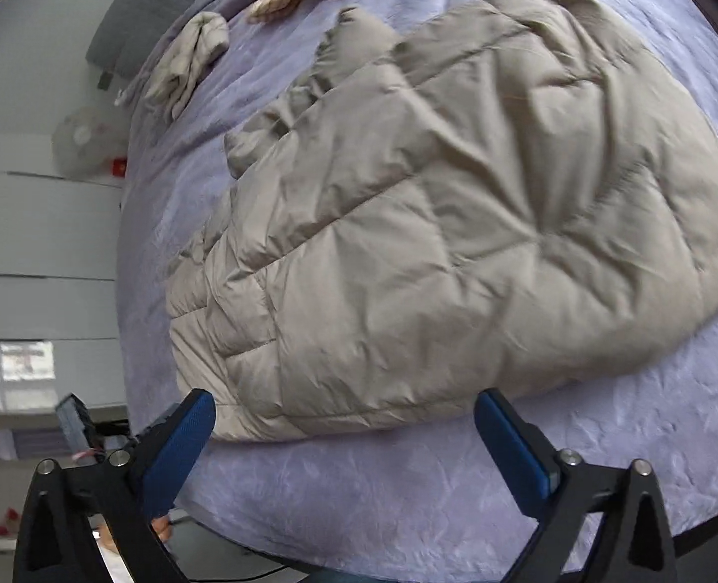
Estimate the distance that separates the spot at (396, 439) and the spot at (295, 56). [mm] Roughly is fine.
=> 540
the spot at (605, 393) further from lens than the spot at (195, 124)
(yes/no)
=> no
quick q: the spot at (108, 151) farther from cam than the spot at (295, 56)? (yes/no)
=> yes
